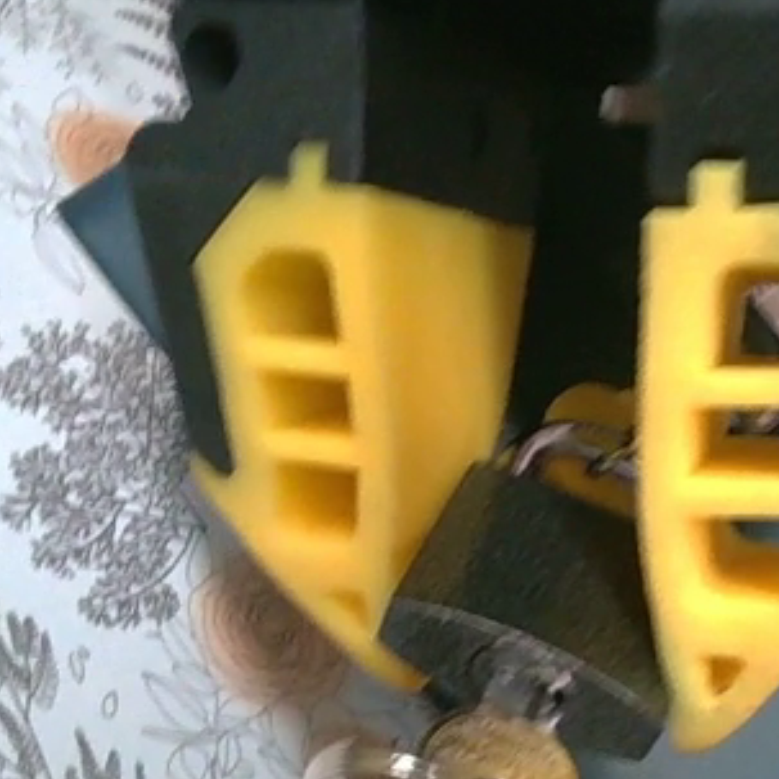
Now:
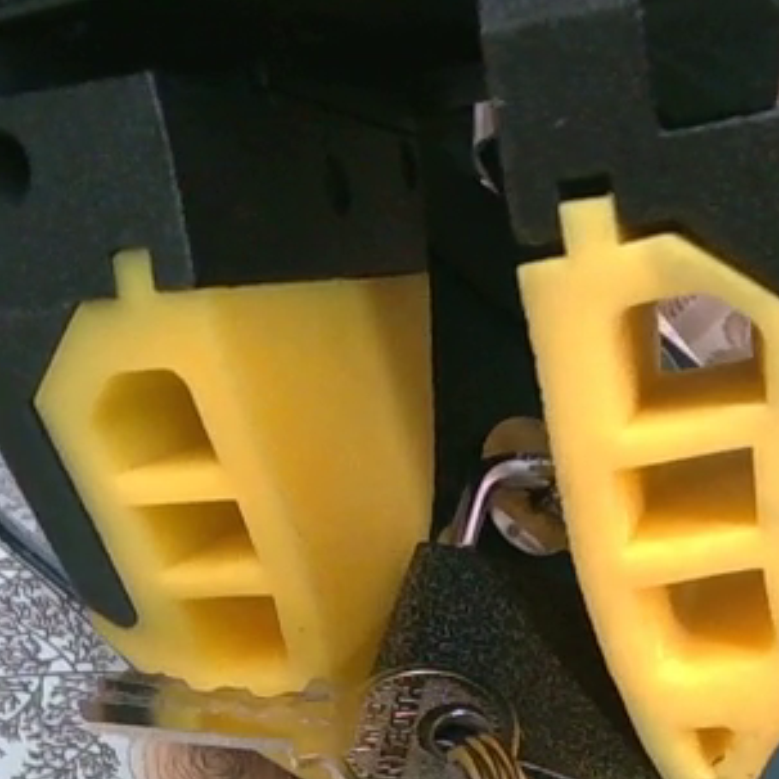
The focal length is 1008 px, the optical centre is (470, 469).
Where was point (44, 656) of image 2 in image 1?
[120, 496]
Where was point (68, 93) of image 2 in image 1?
moved
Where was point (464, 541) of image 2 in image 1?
moved
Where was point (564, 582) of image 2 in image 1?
moved
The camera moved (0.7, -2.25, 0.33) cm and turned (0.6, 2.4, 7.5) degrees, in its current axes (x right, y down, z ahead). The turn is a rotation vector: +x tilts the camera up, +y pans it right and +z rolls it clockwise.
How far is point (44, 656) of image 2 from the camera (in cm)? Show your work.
Same point in image 1: (120, 496)
Lens distortion: small
Corrected for the turn = (120, 496) rotated by (-0.6, -2.4, -7.5) degrees = (79, 556)
Parallax in y = 556 − 656 = -100 px
Pixels from centre = 556 − 469 = 87 px
Depth = (focal length × move down − pixels from centre × move ahead) ÷ parallax = (1008 × (-2.25) − 87 × 0.33) ÷ (-100) = (-2268 − 28.71) ÷ (-100) = -2296.71 ÷ (-100) = 23.0 cm
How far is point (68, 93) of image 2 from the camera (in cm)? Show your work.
Same point in image 1: it moved, so can't triangulate
Estimated depth ≈ 7.3 cm
